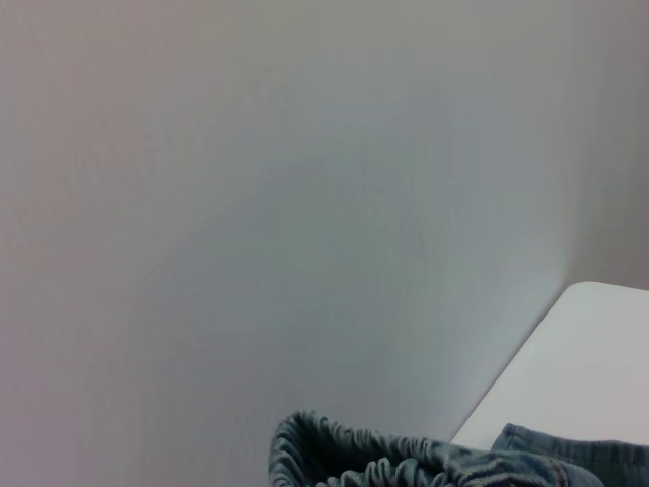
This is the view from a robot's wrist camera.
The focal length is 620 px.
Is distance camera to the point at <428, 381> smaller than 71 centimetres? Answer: Yes.
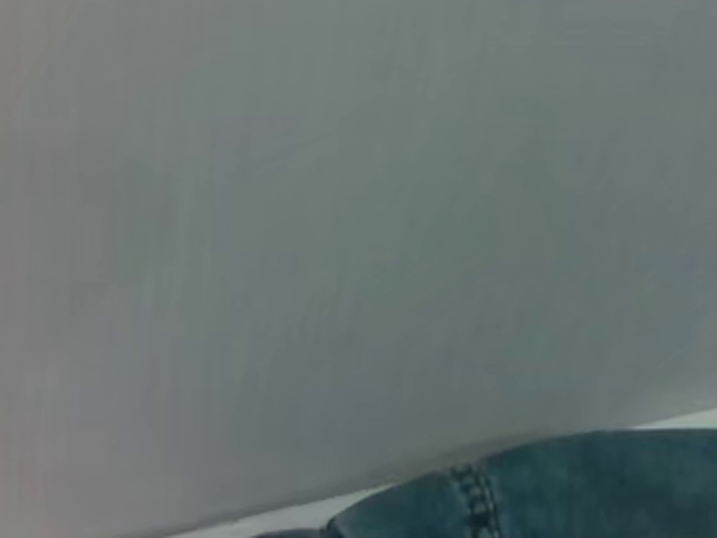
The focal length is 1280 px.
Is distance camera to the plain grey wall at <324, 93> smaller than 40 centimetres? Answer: Yes.
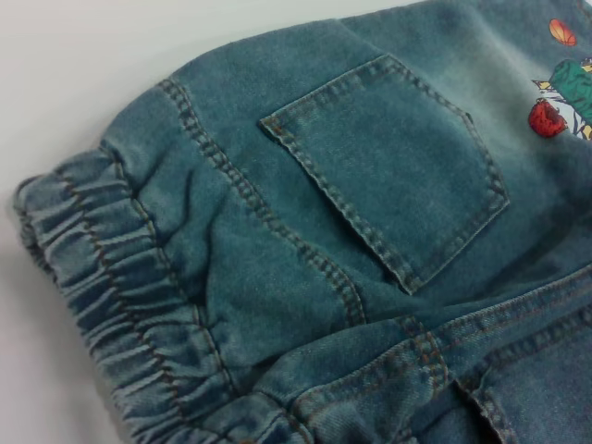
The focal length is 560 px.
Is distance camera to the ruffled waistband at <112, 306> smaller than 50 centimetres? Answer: Yes.
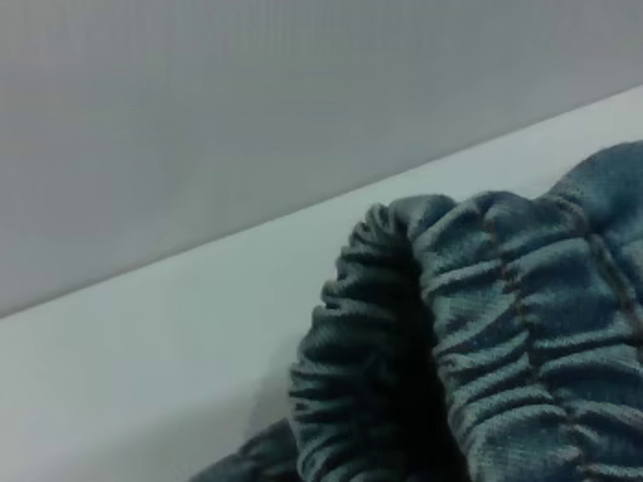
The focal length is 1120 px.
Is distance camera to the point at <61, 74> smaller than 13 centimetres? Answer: No.
